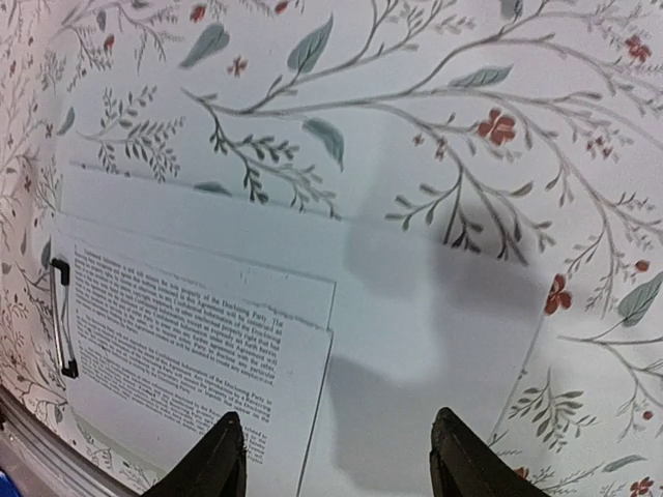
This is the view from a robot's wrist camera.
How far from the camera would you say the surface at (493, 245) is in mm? about 137mm
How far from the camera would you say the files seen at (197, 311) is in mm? about 178mm
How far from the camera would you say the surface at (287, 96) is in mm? about 151mm
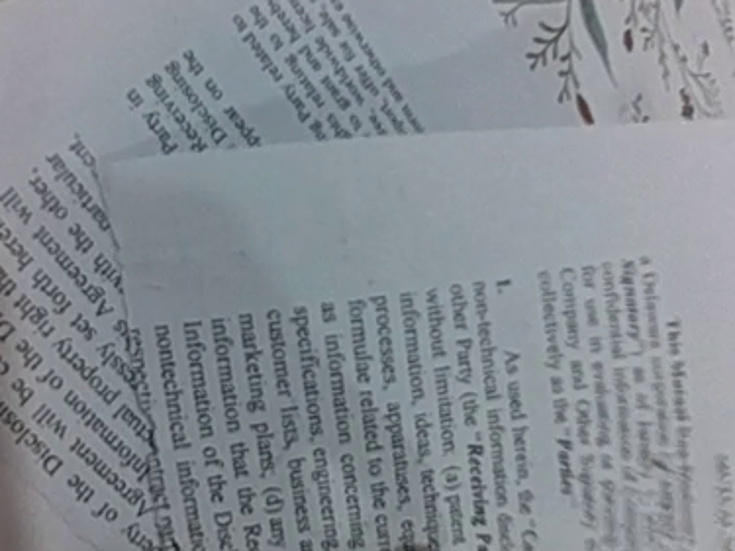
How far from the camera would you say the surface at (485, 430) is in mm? about 144mm
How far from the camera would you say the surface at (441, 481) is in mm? about 134mm
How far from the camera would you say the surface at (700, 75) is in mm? about 254mm
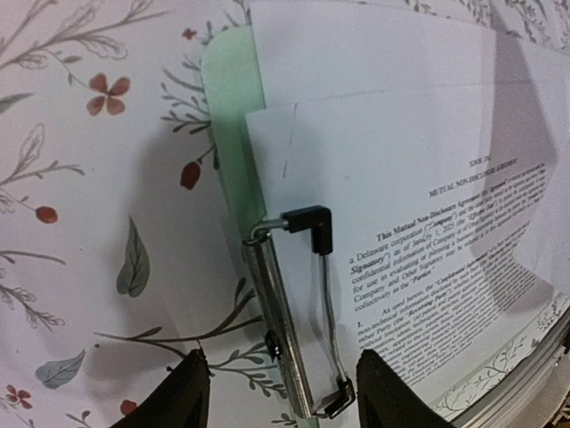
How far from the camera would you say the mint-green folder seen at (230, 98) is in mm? about 87mm
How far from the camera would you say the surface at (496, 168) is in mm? about 128mm
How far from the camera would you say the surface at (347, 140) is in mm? about 99mm
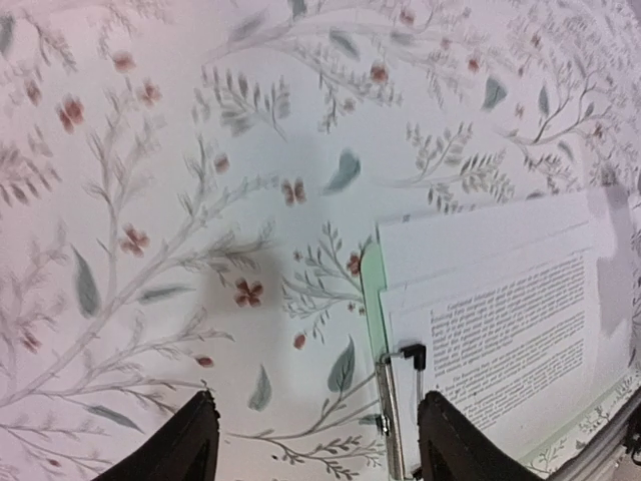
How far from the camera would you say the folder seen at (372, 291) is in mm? about 178mm
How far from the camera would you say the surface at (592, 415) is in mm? about 240mm
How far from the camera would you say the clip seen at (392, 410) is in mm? about 179mm
